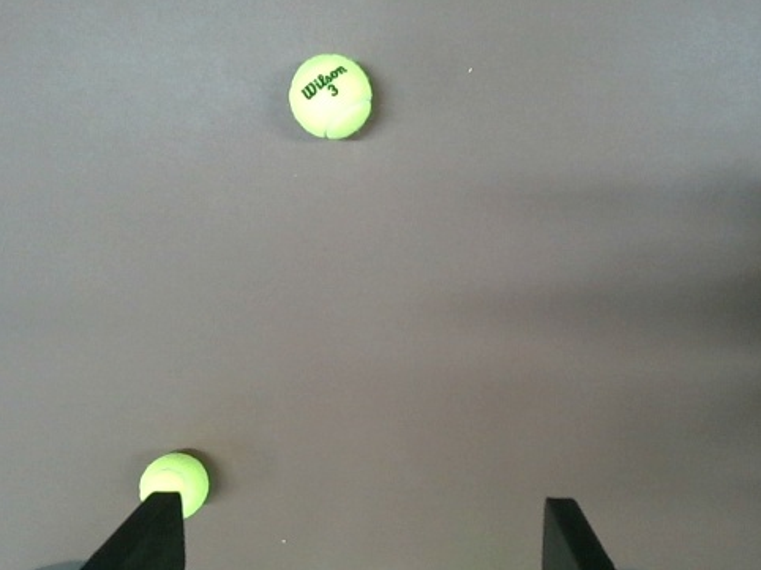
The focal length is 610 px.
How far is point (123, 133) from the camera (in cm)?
56.2
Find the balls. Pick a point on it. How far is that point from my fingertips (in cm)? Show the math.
Where the fingertips would meet: pixel (364, 531), depth ~ 16.4 cm
Balls: pixel (330, 97), depth ~ 49.1 cm
Ahead = object depth - fingertip depth = 49.1 - 16.4 = 32.7 cm
Right of the fingertips ~ -4.8 cm
Down from the fingertips ~ -22.6 cm
Total distance = sqrt(ahead**2 + right**2 + down**2) = sqrt(32.7**2 + (-4.8)**2 + (-22.6)**2) = 40.0 cm
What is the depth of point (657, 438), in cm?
63.5
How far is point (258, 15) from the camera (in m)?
0.531
